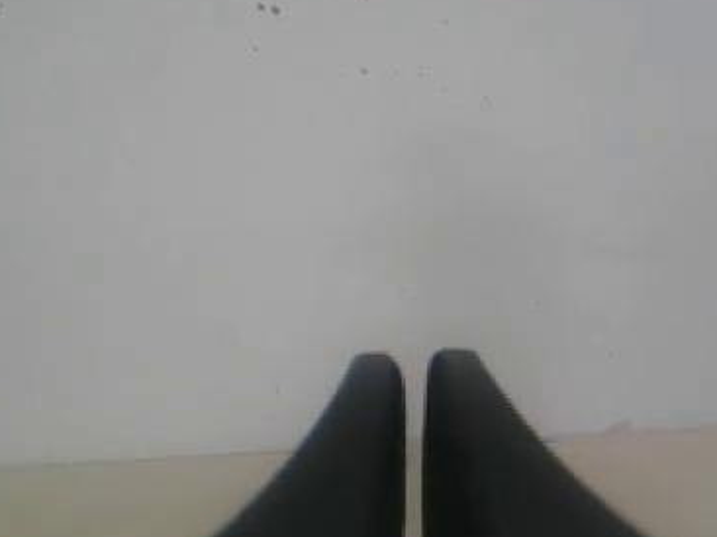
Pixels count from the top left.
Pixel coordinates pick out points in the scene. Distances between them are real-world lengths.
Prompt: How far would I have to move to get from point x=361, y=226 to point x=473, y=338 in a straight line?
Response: 0.124 metres

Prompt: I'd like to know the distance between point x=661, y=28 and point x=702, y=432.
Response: 0.323 metres

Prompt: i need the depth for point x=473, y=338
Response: 0.722 metres

